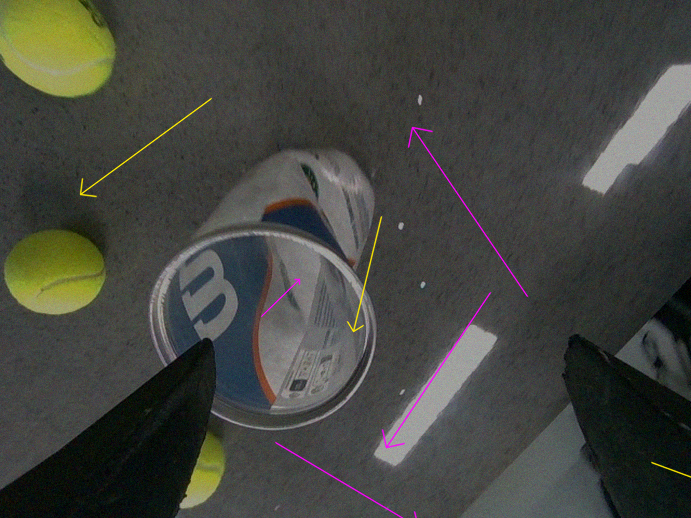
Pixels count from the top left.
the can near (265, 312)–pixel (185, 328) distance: 1.2 inches.
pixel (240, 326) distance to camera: 6.3 inches.
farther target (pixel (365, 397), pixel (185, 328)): Pixel (365, 397).
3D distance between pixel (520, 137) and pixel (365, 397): 10.1 inches.
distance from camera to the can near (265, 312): 6.5 inches.
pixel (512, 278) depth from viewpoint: 13.8 inches.
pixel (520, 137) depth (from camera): 12.2 inches.
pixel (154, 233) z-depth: 14.0 inches.
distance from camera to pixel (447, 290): 14.1 inches.
